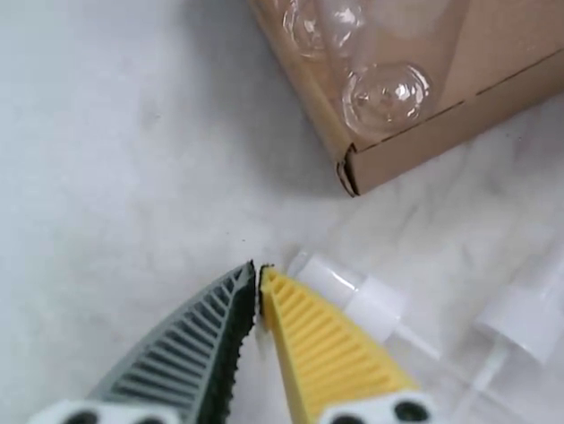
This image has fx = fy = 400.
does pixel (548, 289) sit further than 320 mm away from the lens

no

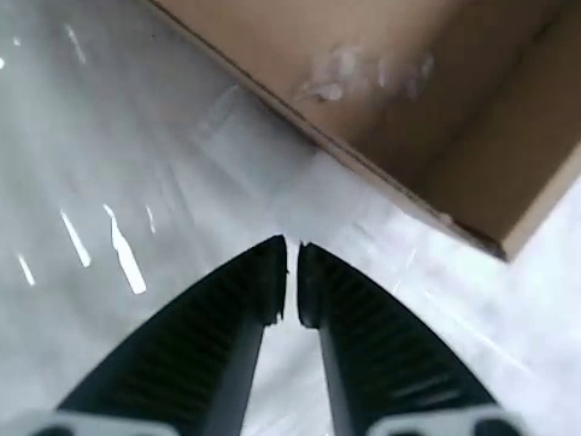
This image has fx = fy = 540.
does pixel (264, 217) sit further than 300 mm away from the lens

no

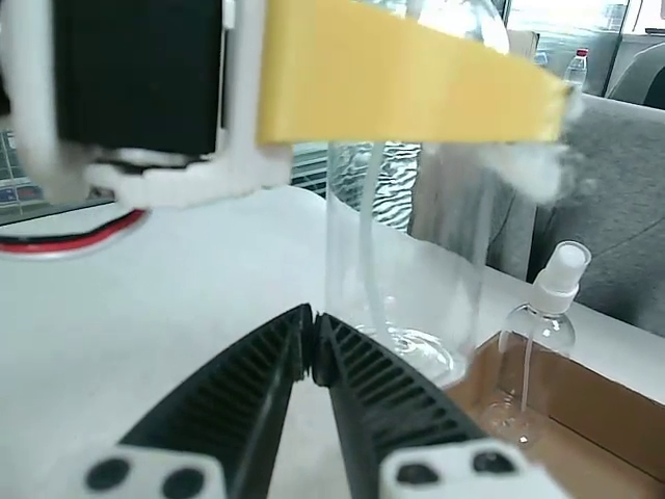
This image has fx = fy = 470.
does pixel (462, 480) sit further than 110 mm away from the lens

no

